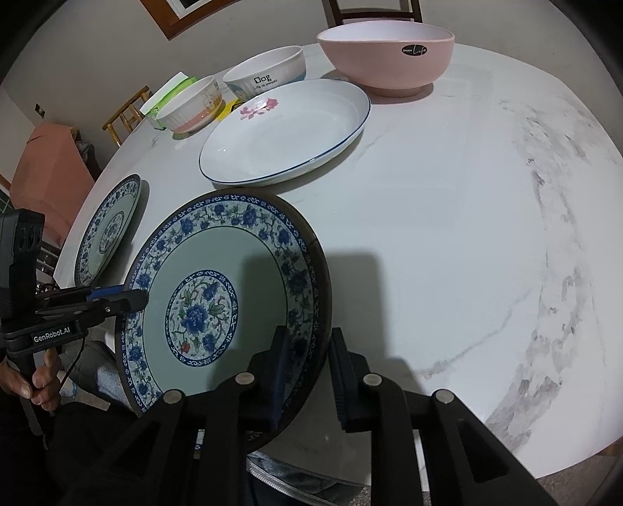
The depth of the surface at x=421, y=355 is 11.3 cm.
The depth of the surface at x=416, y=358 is 11.3 cm.
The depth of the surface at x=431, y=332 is 11.6 cm.
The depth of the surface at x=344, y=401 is 7.0 cm.
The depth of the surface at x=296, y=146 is 20.6 cm.
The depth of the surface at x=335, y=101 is 20.1 cm.
